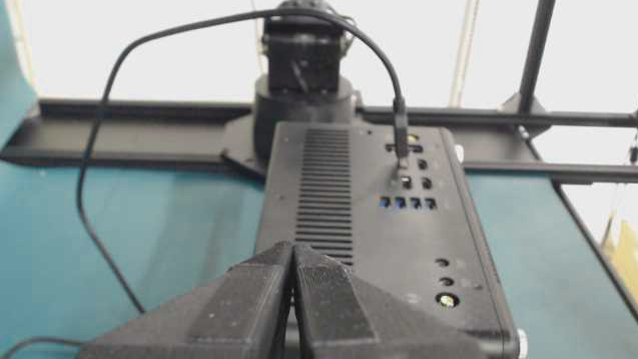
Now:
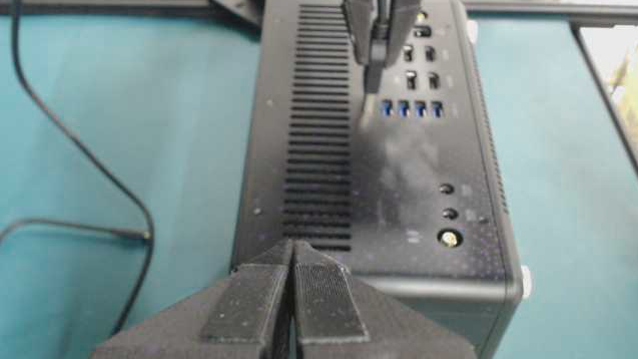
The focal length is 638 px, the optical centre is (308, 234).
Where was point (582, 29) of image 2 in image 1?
[563, 186]
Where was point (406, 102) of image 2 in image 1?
[402, 199]
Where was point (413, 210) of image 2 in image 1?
[412, 278]
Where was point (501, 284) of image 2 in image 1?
[498, 339]
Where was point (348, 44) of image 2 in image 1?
[349, 157]
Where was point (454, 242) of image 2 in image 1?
[451, 303]
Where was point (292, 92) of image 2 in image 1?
[300, 190]
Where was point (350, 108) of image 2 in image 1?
[351, 202]
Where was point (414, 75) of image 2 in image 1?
[408, 180]
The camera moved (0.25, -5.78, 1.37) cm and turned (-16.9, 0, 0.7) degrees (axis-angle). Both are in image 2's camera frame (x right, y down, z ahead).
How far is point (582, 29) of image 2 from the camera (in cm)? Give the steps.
In image 1: (563, 186)
Lens distortion: small
Corrected for the turn = (563, 186) rotated by (16.9, 0, -0.7) degrees = (579, -17)
Parallax in y = -17 - 29 = -46 px
Pixels from centre = -17 - 234 = -251 px
Depth = (focal length * move down - pixels from centre * move ahead) / parallax = (638 * (-5.78) - (-251) * 1.37) / (-46) = (-3687.64 - (-343.87)) / (-46) = -3343.77 / (-46) = 72.7 cm
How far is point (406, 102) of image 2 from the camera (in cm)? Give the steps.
In image 1: (402, 199)
Lens distortion: small
Corrected for the turn = (402, 199) rotated by (16.9, 0, -0.7) degrees = (406, 0)
Parallax in y = 0 - 102 = -102 px
Pixels from centre = 0 - 234 = -234 px
Depth = (focal length * move down - pixels from centre * move ahead) / parallax = (638 * (-5.78) - (-234) * 1.37) / (-102) = (-3687.64 - (-320.58)) / (-102) = -3367.06 / (-102) = 33.0 cm
